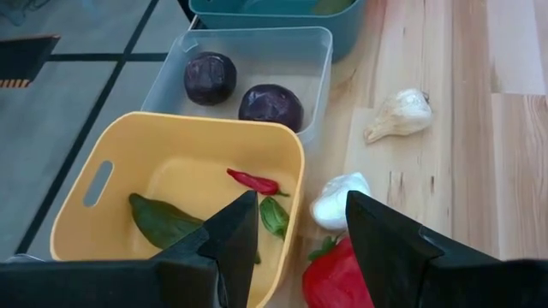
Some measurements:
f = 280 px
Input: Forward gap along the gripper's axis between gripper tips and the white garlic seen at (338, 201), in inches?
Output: about 3.7 inches
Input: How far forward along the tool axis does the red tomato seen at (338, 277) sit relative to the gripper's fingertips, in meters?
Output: about 0.050 meters
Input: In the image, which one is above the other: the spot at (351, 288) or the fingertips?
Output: the fingertips
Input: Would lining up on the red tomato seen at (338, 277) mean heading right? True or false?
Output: true
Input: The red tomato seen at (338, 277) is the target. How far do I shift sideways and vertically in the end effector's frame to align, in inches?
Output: right 1.2 inches and down 3.3 inches
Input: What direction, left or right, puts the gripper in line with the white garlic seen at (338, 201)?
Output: right
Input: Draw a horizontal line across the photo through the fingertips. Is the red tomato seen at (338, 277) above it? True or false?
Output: false
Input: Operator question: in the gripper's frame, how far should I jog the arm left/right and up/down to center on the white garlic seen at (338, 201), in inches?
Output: right 1.5 inches and down 2.0 inches
